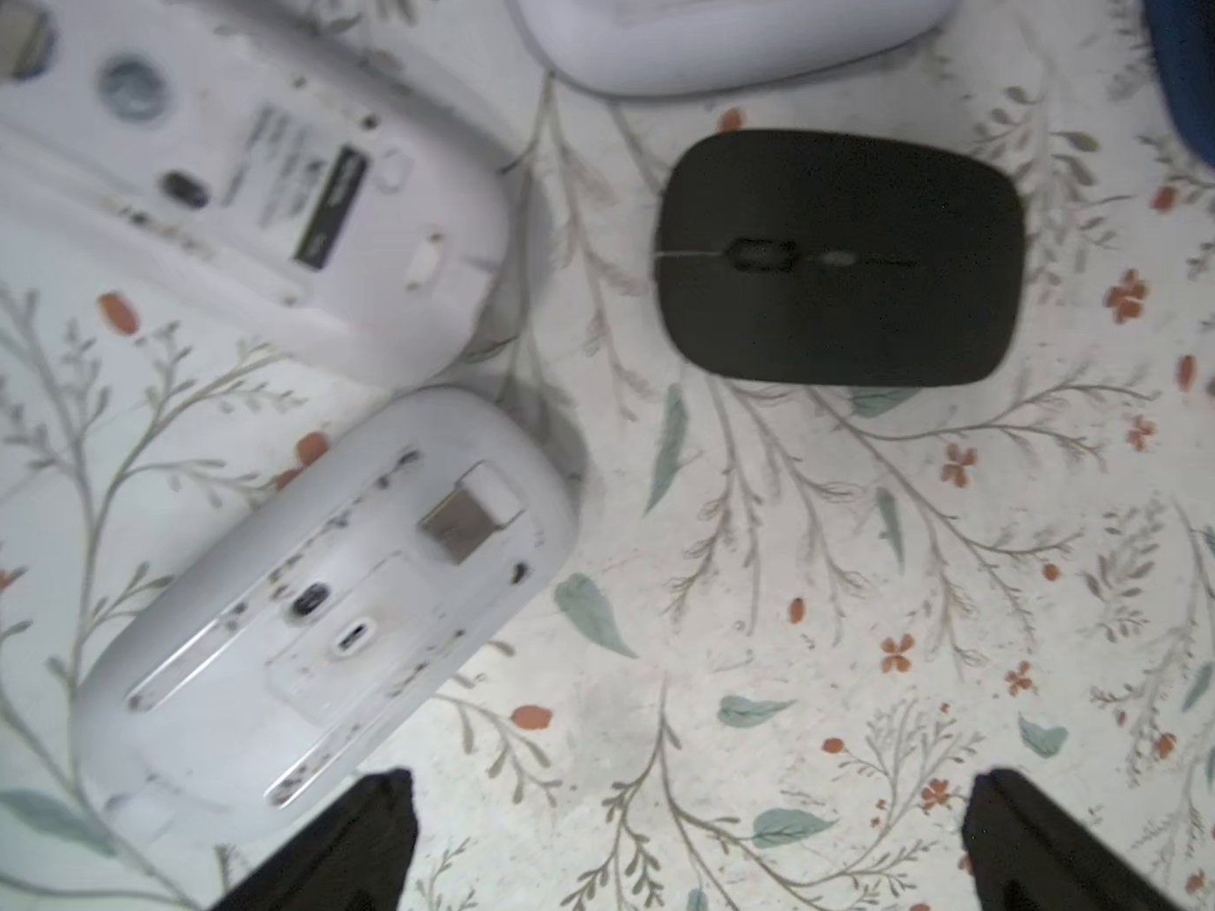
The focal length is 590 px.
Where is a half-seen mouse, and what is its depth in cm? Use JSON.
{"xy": [725, 15], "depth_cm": 12.7}
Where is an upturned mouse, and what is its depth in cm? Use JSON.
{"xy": [325, 617], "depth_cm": 12.6}
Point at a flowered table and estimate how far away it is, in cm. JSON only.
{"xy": [842, 578], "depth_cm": 18.7}
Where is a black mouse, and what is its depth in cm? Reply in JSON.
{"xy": [837, 255], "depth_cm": 14.5}
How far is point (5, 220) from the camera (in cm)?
12.1
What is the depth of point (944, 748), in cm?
21.0
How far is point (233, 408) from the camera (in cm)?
13.7
